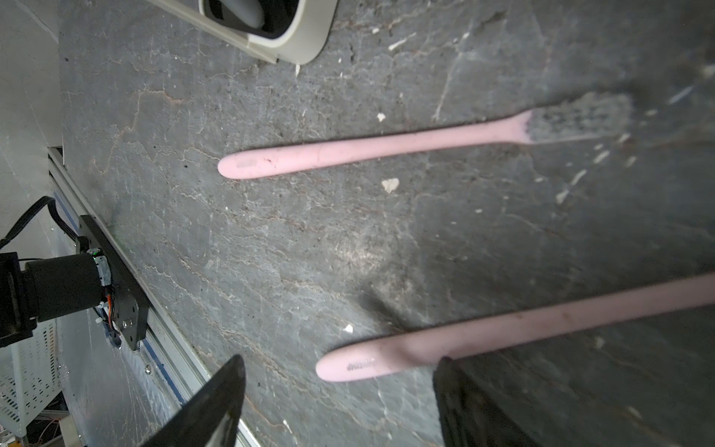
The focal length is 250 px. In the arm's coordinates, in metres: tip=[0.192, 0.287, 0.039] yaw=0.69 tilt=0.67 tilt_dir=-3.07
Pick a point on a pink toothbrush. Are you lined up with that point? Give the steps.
Pink toothbrush: at (378, 357)
Where the gripper would land if lowered vertically: (379, 332)
Error right in the image ≈ 0.001 m
Error up in the image ≈ -0.011 m
Image right, in the arm's axes = (cos(yaw), sin(yaw)) = (cos(0.69), sin(0.69)) = (0.771, 0.637)
Image up, in the arm's axes = (-sin(yaw), cos(yaw)) = (-0.637, 0.771)
Move = error right · image right + error up · image up = 0.001 · (0.771, 0.637) + (-0.011) · (-0.637, 0.771) = (0.008, -0.008) m
New position = tip + move = (0.192, 0.287) + (0.008, -0.008) = (0.200, 0.279) m
Length of the move = √(0.008² + (-0.008)²) = 0.011 m
Lined up (within 0.02 m)? 0.011 < 0.02, so yes
